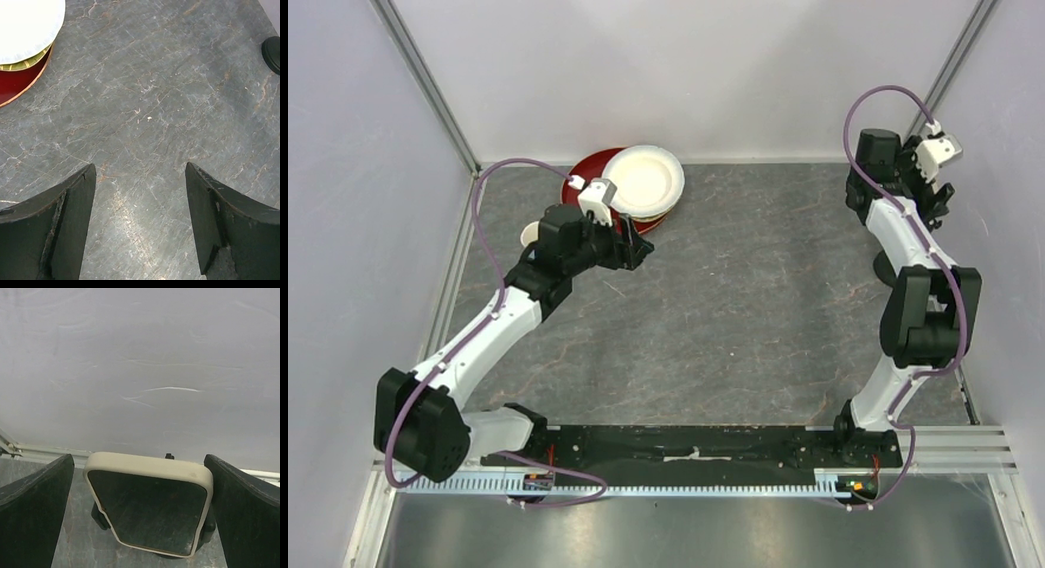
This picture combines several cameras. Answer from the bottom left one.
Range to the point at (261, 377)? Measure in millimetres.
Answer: I'd say 234 millimetres.
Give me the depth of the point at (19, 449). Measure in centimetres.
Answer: I'd estimate 46.3 centimetres.
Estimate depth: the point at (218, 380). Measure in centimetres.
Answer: Depth: 24.7 centimetres.
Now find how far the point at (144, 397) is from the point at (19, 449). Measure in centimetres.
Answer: It comes to 31.3 centimetres.
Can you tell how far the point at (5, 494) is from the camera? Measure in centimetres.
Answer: It's roughly 8.5 centimetres from the lens.
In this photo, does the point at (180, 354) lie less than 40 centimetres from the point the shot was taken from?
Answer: Yes.
